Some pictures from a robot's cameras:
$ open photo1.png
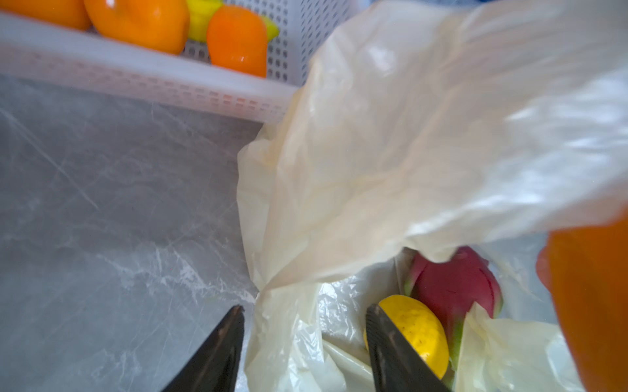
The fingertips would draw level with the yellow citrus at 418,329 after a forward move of 2.8 inches.
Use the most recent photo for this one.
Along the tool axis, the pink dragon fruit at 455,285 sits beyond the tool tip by 4.3 inches.
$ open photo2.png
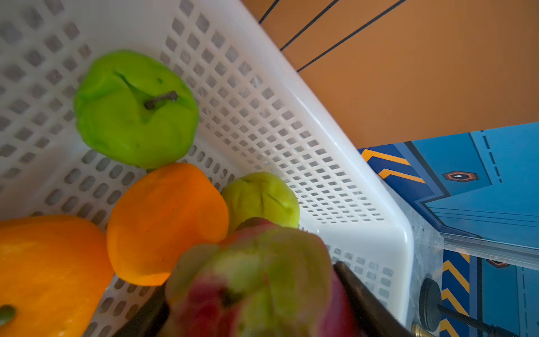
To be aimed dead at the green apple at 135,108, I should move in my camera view up.
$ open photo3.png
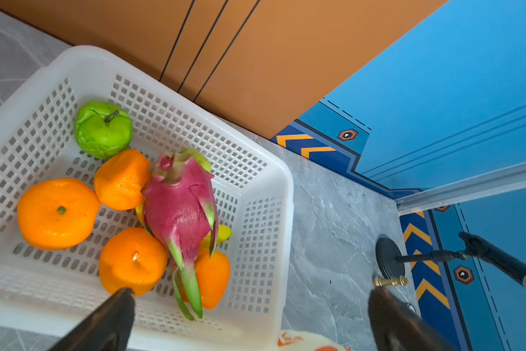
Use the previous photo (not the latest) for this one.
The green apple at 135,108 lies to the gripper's left.
